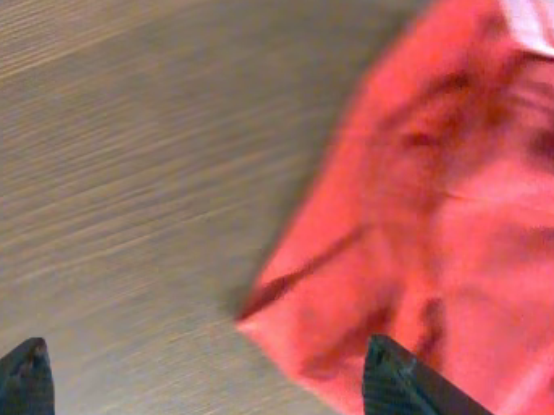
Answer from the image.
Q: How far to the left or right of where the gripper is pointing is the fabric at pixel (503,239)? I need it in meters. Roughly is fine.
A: About 0.12 meters to the right.
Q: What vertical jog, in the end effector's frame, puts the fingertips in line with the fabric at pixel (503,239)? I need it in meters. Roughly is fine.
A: You'd move 0.05 meters down.
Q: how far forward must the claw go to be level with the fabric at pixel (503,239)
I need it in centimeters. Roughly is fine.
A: I'd say 12 centimeters.
